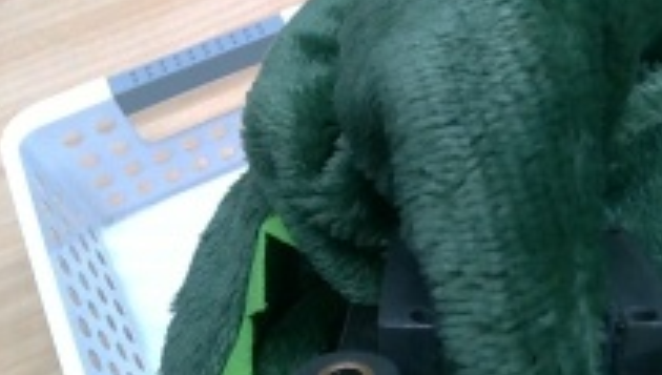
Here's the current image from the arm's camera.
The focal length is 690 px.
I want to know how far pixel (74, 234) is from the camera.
The camera is 0.309 meters from pixel (74, 234).
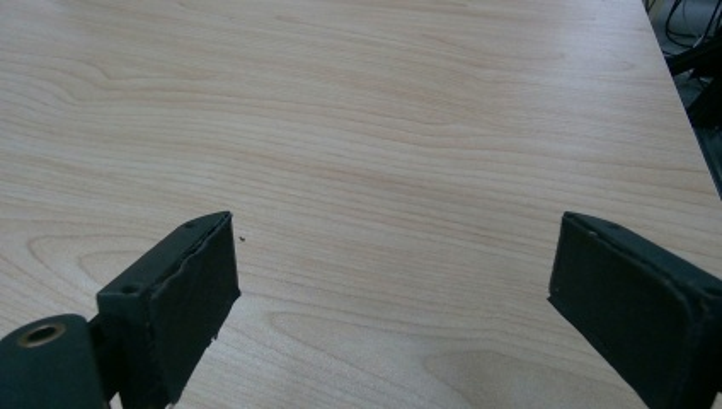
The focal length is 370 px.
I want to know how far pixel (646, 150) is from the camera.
The camera is 0.190 meters from pixel (646, 150).
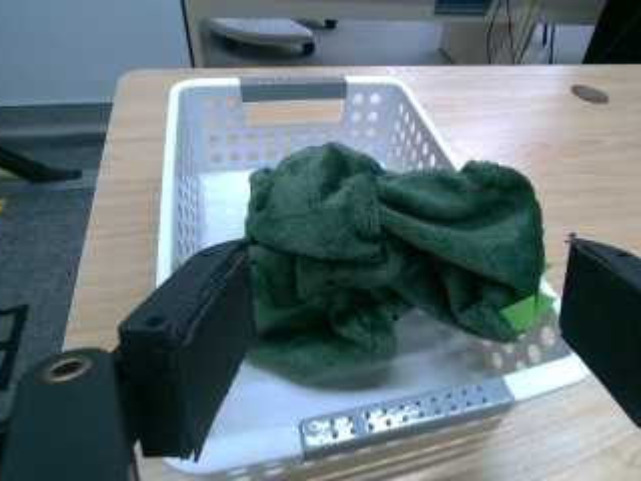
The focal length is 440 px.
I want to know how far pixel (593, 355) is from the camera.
The camera is 0.084 meters from pixel (593, 355).
